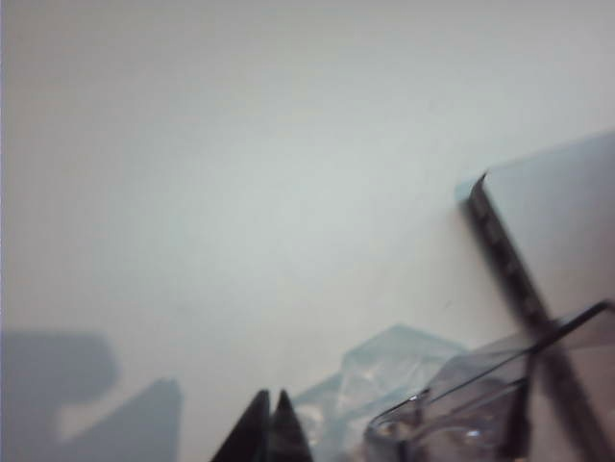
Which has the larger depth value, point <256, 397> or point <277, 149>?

point <277, 149>

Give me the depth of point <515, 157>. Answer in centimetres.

27.4

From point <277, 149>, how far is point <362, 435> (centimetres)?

15.6

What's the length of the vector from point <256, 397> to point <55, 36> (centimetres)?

23.3

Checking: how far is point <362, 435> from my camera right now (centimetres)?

20.7

